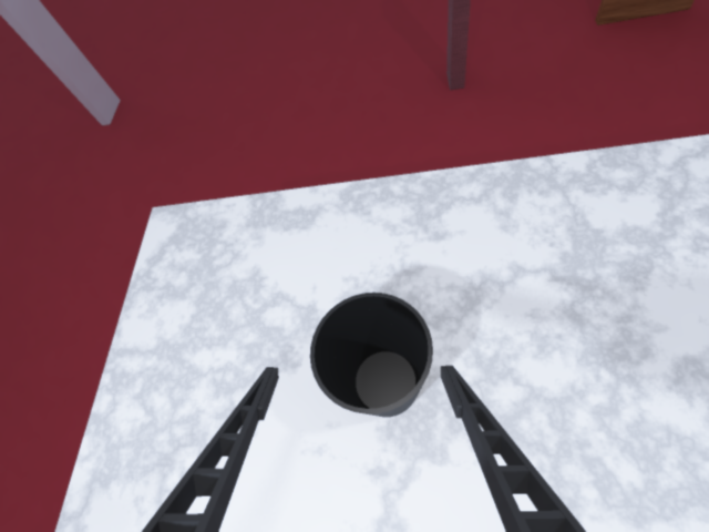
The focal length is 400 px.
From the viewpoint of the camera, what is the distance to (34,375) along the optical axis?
122.1 centimetres

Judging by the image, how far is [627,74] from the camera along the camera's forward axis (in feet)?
4.538

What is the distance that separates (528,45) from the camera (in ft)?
5.078

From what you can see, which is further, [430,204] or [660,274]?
[430,204]

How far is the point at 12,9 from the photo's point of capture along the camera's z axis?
138.4 cm

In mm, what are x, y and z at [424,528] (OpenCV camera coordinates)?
(50, 186, 282)

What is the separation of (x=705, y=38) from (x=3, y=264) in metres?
2.668

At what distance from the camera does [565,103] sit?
4.495 feet

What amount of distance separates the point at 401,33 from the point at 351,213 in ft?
5.356

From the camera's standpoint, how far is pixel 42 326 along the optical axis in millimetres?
1307

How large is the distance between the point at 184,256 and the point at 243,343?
135 mm

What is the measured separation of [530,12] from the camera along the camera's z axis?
5.402 ft

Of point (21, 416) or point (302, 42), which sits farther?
point (302, 42)

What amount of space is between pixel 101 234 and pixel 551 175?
5.096 ft

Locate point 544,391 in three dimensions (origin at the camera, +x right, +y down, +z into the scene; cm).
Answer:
(14.8, 9.8, 31.0)

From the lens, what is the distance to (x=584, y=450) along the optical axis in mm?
287

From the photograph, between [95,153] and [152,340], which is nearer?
[152,340]

